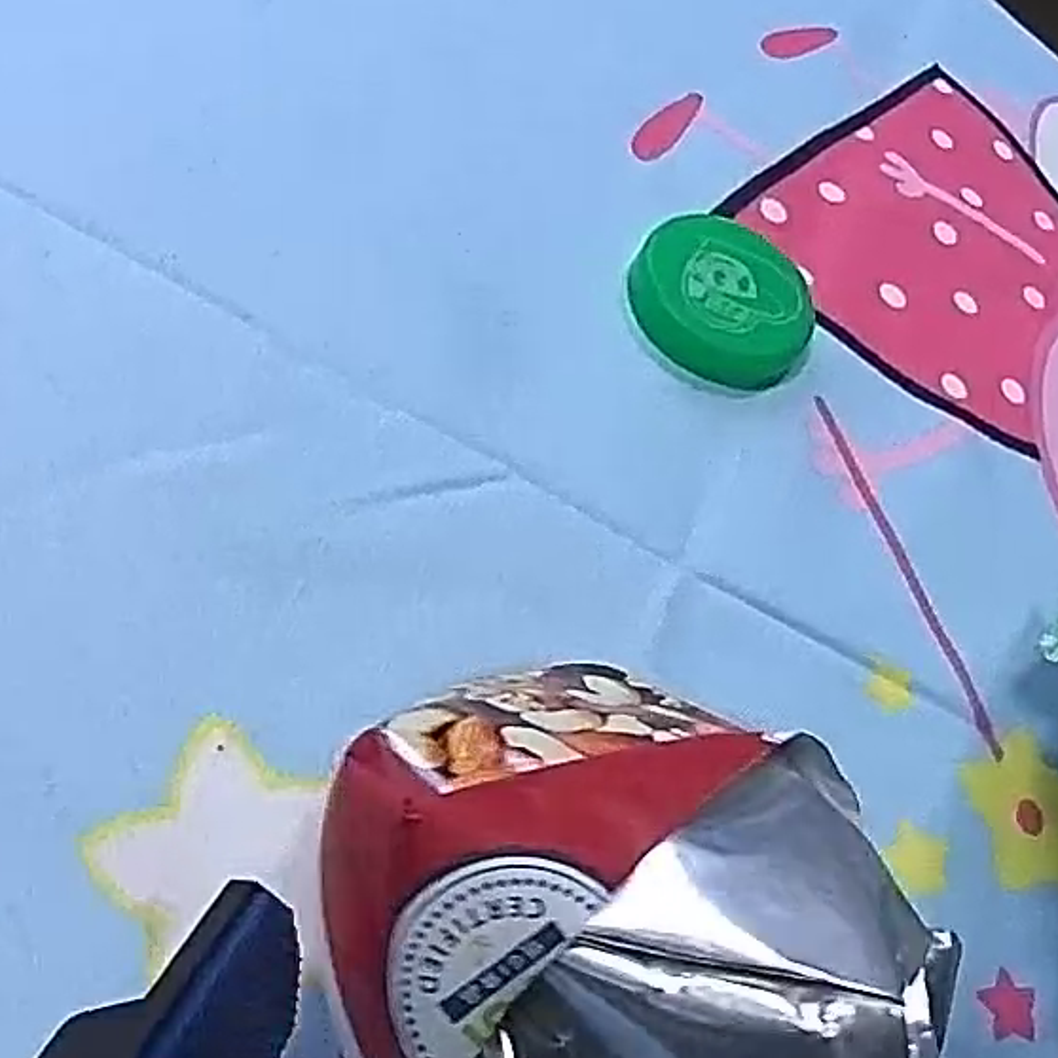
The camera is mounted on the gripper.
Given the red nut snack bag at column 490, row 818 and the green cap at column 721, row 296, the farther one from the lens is the green cap.
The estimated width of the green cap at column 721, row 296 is 3.7 cm.
